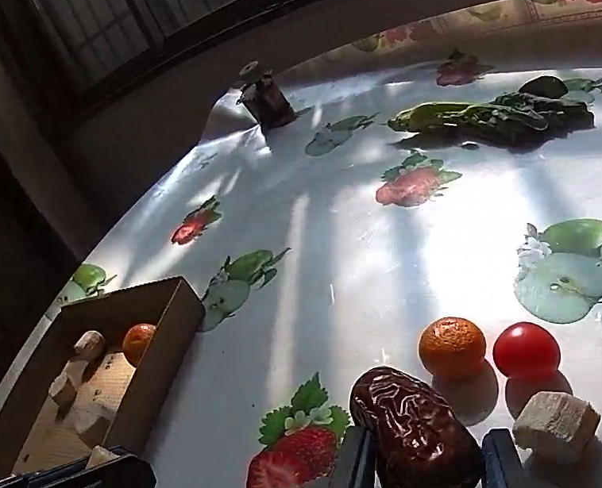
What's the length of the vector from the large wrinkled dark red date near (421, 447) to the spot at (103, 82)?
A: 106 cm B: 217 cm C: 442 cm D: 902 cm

B

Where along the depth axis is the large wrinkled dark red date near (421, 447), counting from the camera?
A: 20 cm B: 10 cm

B

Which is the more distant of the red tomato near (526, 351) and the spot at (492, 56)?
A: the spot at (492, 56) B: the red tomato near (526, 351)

A

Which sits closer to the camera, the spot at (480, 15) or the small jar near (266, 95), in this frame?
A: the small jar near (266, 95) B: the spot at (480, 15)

B

